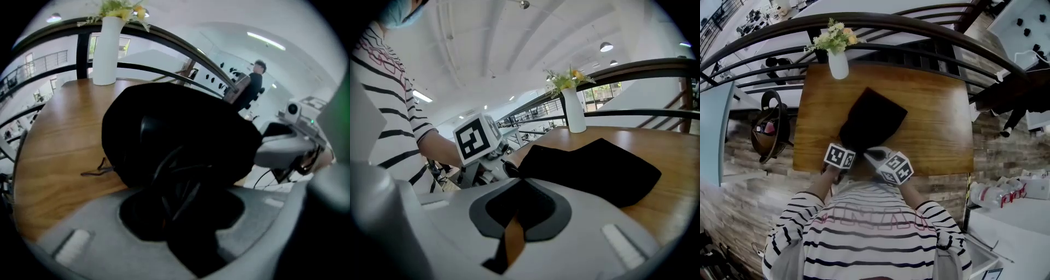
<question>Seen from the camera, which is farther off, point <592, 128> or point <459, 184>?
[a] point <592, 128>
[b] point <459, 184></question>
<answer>a</answer>
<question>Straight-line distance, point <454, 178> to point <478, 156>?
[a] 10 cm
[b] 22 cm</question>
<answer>a</answer>
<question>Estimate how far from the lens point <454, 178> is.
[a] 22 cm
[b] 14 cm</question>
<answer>b</answer>
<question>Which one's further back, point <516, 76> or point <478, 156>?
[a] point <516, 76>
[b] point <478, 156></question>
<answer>a</answer>
